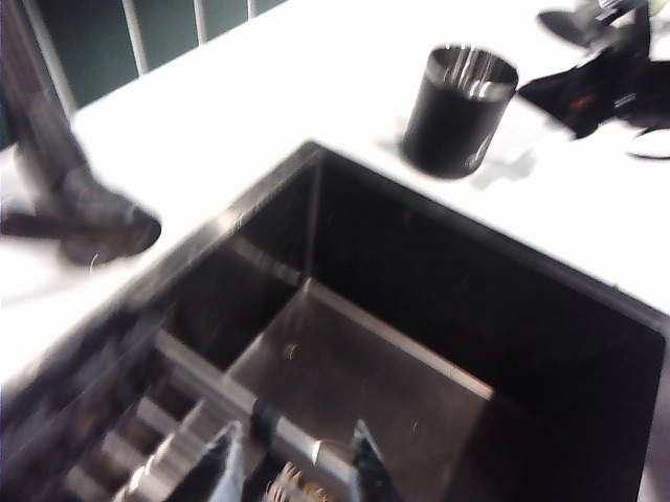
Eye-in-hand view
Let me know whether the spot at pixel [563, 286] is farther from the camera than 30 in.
No.
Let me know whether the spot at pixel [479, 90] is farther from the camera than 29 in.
No.
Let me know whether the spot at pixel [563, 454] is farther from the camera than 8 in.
Yes.
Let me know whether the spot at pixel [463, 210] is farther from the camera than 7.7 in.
Yes.
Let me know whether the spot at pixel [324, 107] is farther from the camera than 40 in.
No.
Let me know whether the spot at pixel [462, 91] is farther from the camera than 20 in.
No.
